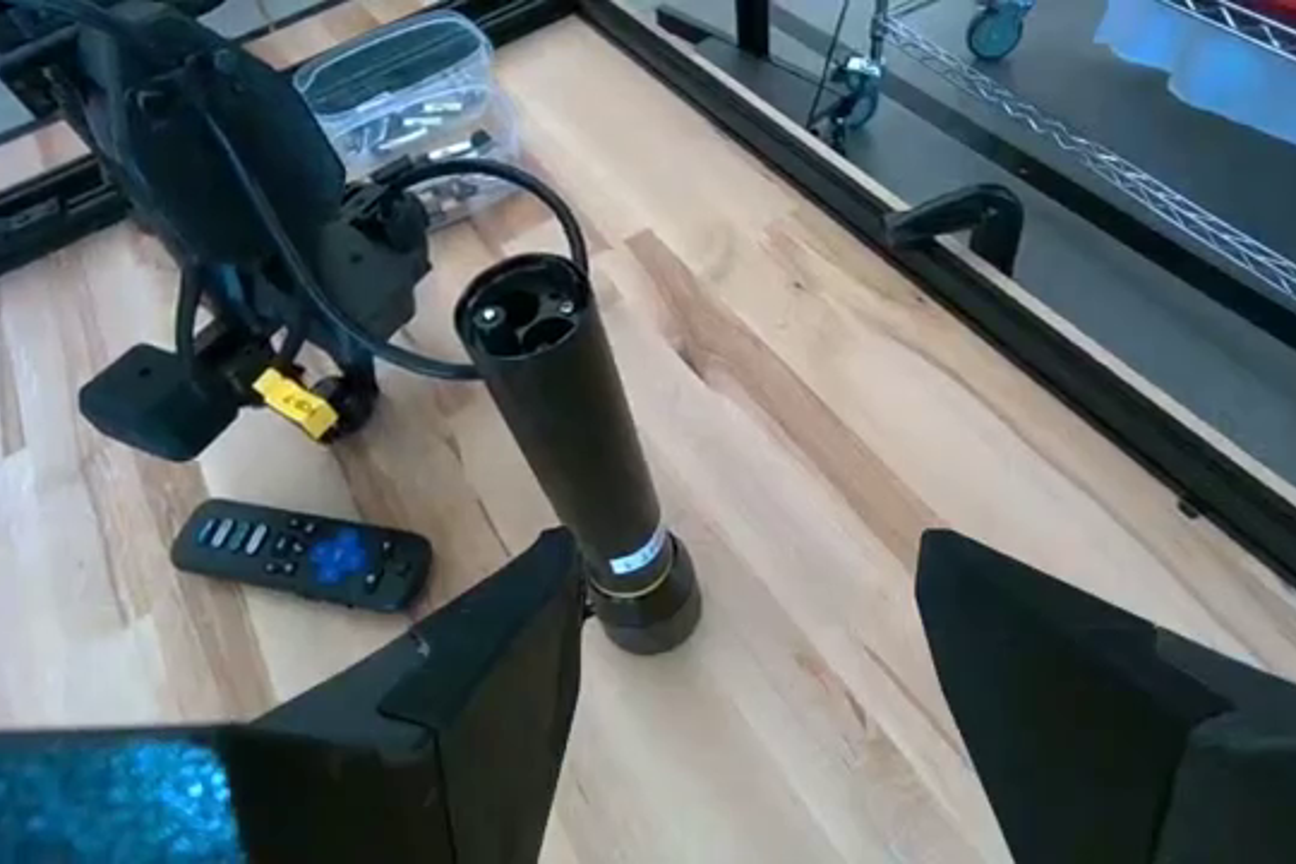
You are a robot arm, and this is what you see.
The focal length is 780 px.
- spatial distance the cylinder at pixel (529, 315) to the remote at pixel (332, 560) (centimetres): 24
- the remote at pixel (332, 560) vs the cylinder at pixel (529, 315) farther: remote
- the remote at pixel (332, 560) est. width (centimetres): 4
